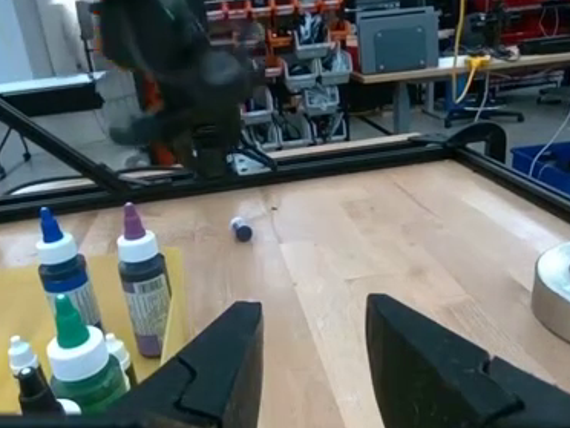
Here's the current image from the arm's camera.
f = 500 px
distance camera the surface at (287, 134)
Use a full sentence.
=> The distance between the lens and the surface at (287, 134) is 245.8 centimetres.
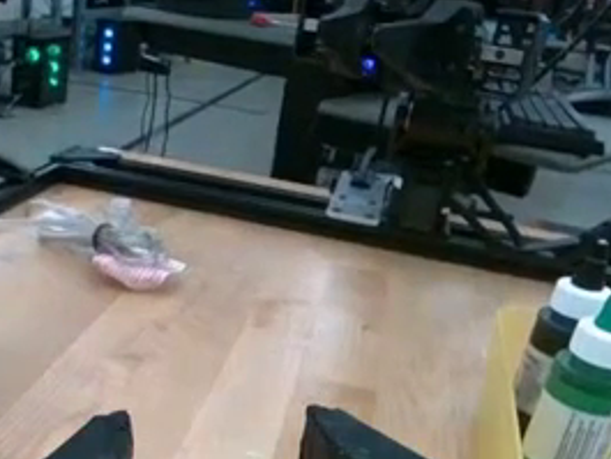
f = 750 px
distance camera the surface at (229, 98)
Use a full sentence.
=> The distance between the lens and the surface at (229, 98) is 491.2 centimetres.
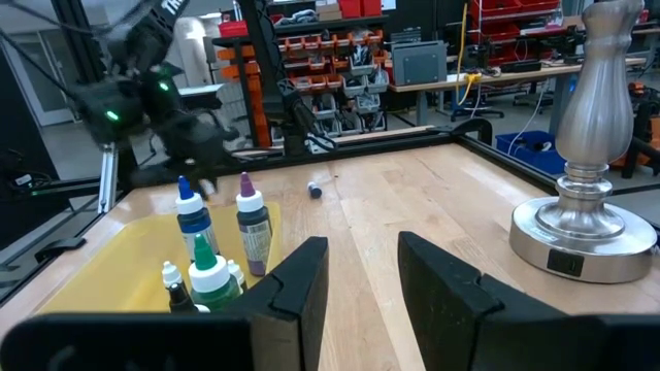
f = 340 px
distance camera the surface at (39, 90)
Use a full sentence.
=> The distance between the lens and the surface at (39, 90) is 404.4 centimetres.
